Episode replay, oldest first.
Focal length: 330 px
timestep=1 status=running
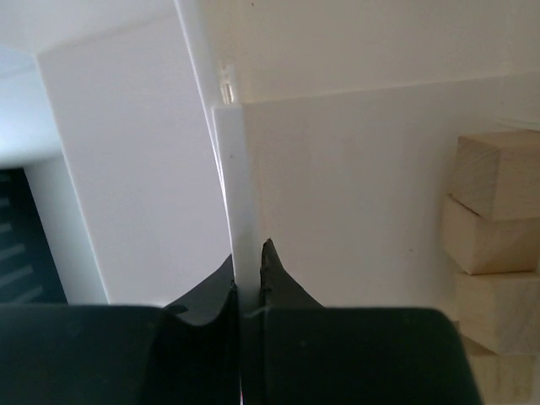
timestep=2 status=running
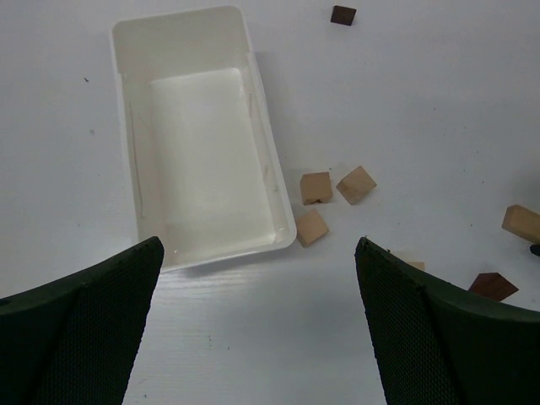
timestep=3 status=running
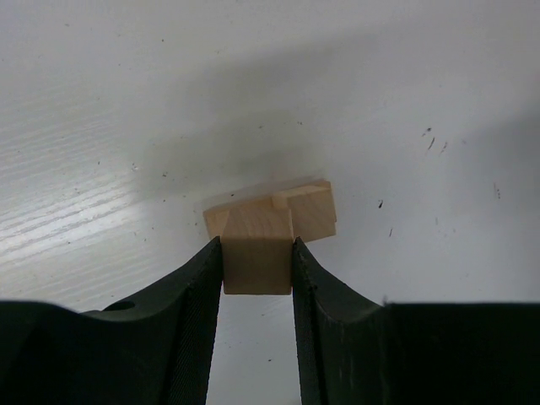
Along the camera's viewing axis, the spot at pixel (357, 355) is 4.9 cm out.
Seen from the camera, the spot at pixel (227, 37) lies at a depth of 21.2 cm.
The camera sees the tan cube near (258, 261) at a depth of 13.3 cm.
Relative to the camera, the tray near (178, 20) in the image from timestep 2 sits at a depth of 35.3 cm.
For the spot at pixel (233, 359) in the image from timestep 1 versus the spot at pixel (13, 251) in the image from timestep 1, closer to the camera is the spot at pixel (233, 359) in the image from timestep 1.
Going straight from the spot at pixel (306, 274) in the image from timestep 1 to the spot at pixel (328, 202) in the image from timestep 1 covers 5.2 cm.
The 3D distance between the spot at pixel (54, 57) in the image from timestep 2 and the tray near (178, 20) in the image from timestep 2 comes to 19.5 cm.
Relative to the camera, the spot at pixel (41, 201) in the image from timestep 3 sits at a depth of 19.2 cm.
